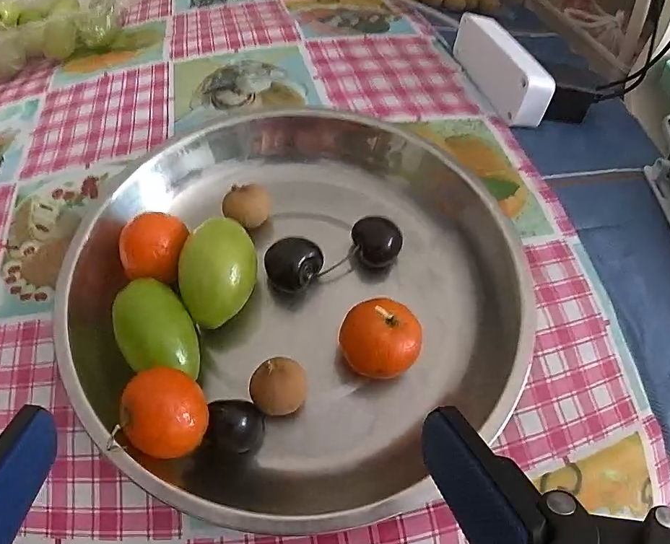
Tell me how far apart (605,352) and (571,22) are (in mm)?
468

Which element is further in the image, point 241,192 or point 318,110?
point 318,110

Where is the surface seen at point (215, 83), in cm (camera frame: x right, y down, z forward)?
(-9.2, -15.7, 33.3)

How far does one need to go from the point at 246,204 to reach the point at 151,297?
77 millimetres

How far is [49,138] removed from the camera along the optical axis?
0.30 meters

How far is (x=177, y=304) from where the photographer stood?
0.19 m

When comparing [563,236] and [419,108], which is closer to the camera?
[563,236]

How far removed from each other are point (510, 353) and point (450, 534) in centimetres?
8.4

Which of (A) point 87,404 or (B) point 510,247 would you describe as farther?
(B) point 510,247

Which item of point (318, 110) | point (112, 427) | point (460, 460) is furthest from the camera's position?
point (318, 110)

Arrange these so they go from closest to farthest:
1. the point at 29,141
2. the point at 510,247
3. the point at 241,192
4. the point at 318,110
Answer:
the point at 510,247 < the point at 241,192 < the point at 318,110 < the point at 29,141

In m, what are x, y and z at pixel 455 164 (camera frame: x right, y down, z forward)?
(0.071, -0.061, 0.246)

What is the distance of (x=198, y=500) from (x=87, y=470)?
0.235 feet

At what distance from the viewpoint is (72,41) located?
1.150 feet

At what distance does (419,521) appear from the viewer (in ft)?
0.56

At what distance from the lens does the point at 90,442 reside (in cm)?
17.7

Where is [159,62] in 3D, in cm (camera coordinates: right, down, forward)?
(-15.1, -19.5, 35.0)

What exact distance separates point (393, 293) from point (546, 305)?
94 mm

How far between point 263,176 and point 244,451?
0.545 feet

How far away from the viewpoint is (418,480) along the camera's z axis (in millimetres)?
154

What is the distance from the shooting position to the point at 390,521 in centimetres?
16.9

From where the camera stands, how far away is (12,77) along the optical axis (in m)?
0.35

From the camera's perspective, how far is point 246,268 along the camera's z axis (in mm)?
205
